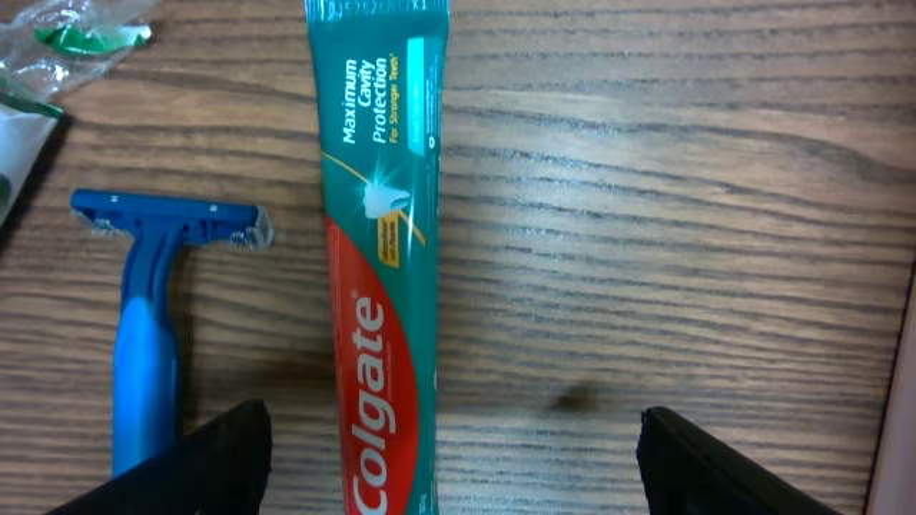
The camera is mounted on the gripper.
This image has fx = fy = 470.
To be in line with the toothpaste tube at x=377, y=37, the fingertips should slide 0.7 in left.
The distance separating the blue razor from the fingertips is 3.1 in.
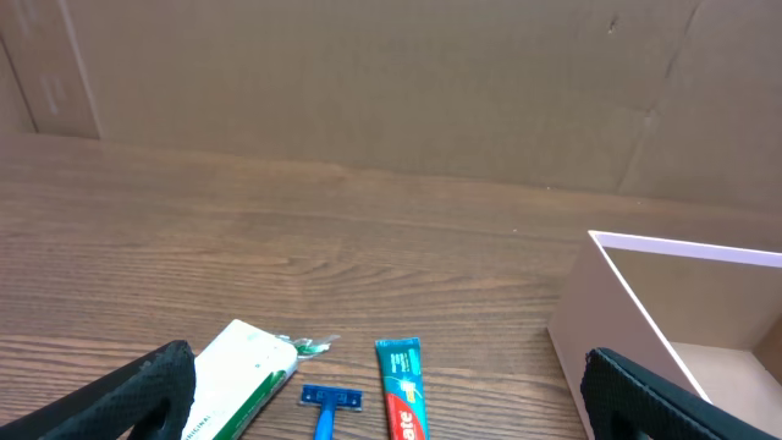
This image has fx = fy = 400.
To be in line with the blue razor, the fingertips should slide 1.5 in left.
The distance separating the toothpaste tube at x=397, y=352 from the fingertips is 8.4 in.
